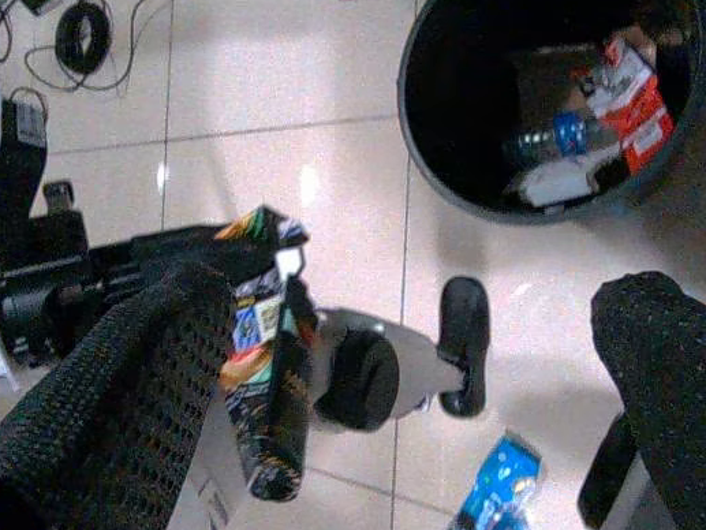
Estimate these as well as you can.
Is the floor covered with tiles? Yes, the floor is covered with pale, shiny tiles.
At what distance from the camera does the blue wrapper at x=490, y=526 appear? Around 26.9 in.
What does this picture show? A black gripper holds a dark, colourful packet above a pale tiled floor, near a black bin with trash inside and a blue wrapper lying on the floor.
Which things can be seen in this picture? Trash bin, plastic bottle, red-and-white packaging, colourful dark packet, blue wrapper, black cable, black gripper
